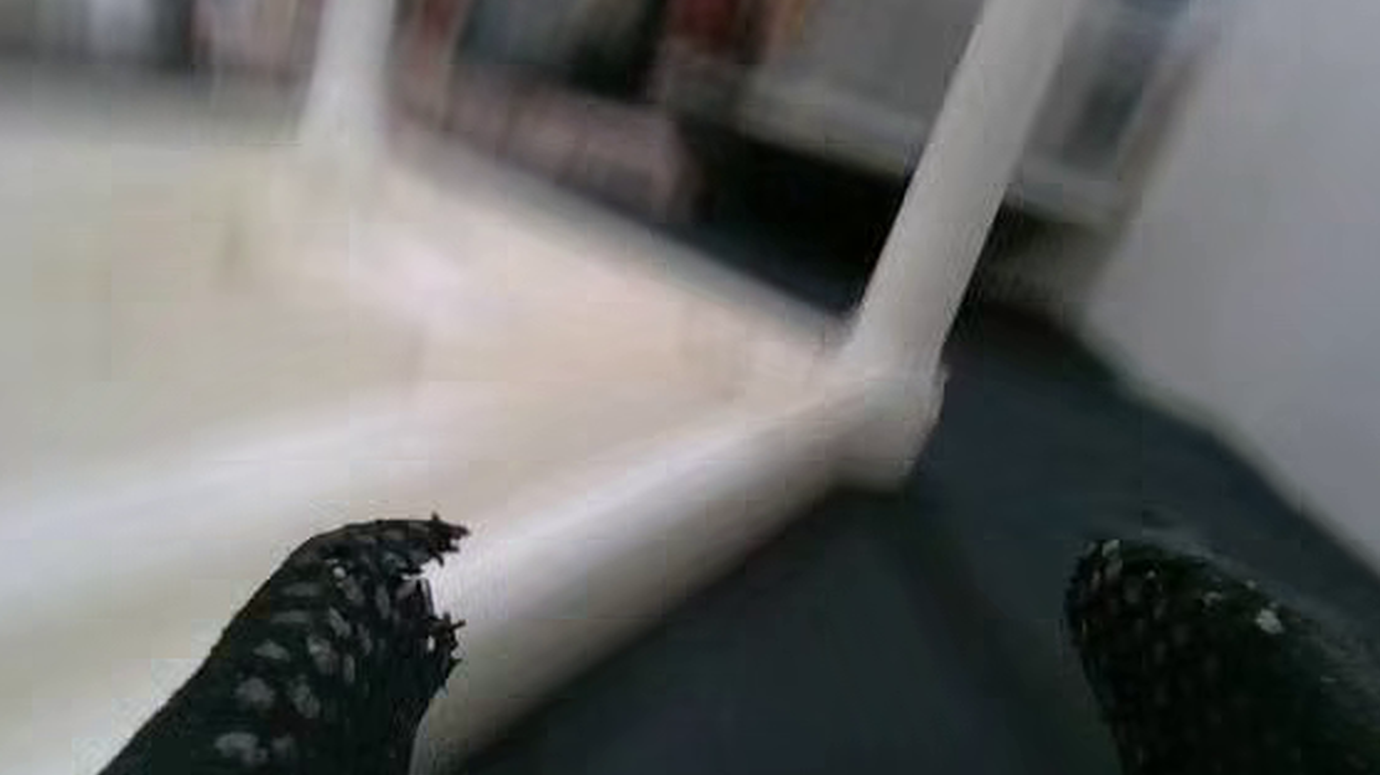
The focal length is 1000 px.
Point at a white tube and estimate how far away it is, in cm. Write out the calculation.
Position in the image: (1009, 85)
Endpoints: (938, 116), (1021, 150)
Apparent size = sqrt((1021 - 938)^2 + (150 - 116)^2) = 90 px
Actual size ≈ 3.5 cm
Distance = focal length * actual size / apparent size = 1000 * 3.5 / 90 = 38.9 cm
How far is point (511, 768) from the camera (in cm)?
21.3
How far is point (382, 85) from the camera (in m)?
0.534
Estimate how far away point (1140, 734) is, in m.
0.085
